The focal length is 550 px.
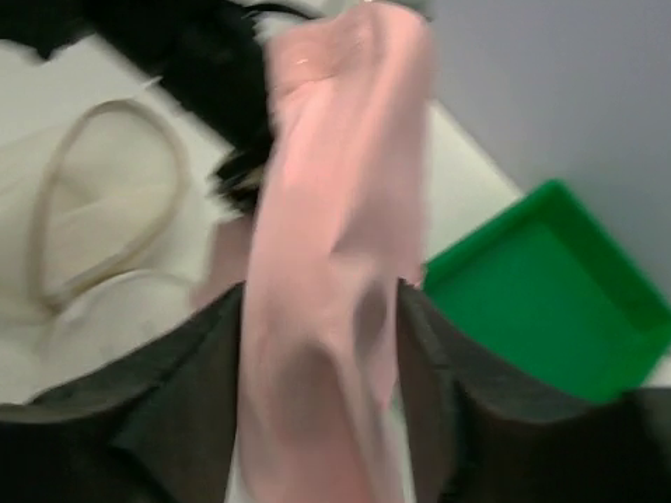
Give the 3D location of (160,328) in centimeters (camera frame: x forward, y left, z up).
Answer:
(50.2, 15.8, -6.9)

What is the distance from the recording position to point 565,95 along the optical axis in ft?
2.180

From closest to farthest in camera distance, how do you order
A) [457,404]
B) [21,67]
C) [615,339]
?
[457,404] < [21,67] < [615,339]

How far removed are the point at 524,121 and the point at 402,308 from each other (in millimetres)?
658

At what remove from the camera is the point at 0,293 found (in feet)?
1.406

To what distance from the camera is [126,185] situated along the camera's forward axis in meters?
0.504

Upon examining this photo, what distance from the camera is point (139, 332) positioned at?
49.4 cm

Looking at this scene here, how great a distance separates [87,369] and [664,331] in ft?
2.114

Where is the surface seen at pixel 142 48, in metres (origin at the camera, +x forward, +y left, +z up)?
(0.254, 0.090, 0.095)

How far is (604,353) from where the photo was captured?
684 millimetres

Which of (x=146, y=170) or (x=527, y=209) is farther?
(x=527, y=209)

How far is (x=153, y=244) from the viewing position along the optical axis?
53.8 centimetres

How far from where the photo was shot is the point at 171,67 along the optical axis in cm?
25.9

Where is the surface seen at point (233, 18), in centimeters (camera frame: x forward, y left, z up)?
(26.8, 5.1, 11.5)

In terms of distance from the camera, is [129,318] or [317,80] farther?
[129,318]

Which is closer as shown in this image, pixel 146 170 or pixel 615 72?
pixel 146 170

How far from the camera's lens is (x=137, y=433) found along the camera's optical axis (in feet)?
0.234

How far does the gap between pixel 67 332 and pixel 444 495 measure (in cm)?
46.1

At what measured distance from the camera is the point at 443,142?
0.769m

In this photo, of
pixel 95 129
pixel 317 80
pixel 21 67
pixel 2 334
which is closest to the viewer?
pixel 317 80

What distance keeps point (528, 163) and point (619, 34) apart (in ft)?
0.665

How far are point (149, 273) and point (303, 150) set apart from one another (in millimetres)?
389

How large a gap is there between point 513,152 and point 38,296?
601 millimetres
